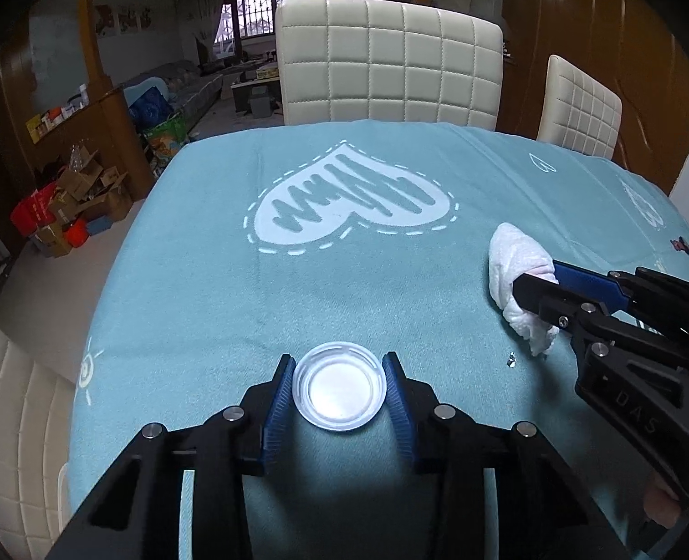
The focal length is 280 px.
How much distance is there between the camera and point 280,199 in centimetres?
21.0

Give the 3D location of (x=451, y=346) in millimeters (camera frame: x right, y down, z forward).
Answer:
(56, 34, 135)

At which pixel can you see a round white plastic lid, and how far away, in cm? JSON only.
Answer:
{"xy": [338, 385], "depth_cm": 11.8}

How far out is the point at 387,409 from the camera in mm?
115

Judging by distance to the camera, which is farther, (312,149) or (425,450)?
(312,149)

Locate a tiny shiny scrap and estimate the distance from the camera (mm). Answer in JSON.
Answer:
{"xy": [511, 360], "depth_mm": 128}

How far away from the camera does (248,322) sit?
143mm

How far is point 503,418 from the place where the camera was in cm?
10.9

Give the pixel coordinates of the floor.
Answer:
(90, 258)

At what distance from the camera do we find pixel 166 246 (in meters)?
0.180

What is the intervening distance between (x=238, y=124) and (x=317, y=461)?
2.934 meters

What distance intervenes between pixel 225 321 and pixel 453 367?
123 millimetres

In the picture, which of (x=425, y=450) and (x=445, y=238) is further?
(x=445, y=238)

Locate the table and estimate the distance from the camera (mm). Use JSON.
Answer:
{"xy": [230, 272], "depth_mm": 164}

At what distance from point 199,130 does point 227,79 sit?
1.721 metres

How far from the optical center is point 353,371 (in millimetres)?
122

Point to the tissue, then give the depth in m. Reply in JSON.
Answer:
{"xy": [517, 272], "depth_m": 0.127}

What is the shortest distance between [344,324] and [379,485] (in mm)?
81

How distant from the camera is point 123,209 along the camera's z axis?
1437mm

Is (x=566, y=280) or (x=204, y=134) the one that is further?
(x=204, y=134)

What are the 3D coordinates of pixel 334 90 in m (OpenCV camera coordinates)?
(-0.015, -0.295, 0.364)

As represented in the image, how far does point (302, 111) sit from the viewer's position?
0.376m
